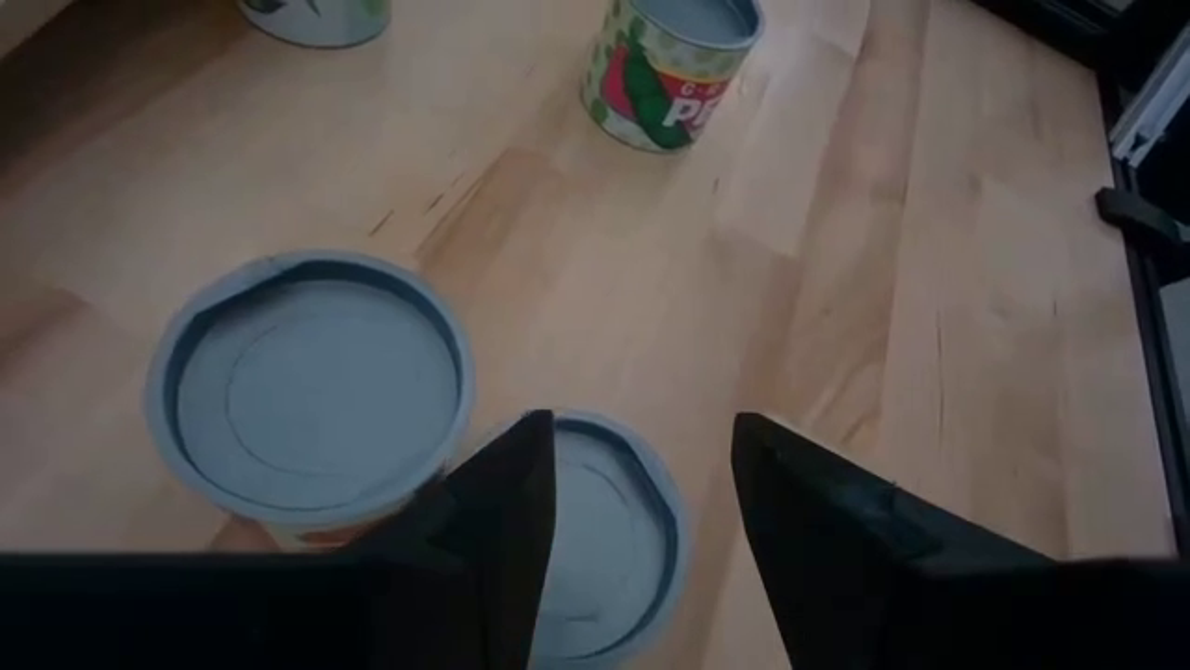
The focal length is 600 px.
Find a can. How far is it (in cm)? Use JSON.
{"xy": [675, 43], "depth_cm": 23.5}
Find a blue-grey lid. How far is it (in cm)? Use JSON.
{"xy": [311, 388], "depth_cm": 13.5}
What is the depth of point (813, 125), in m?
0.329
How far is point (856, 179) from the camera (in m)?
0.318
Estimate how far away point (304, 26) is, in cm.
23.9
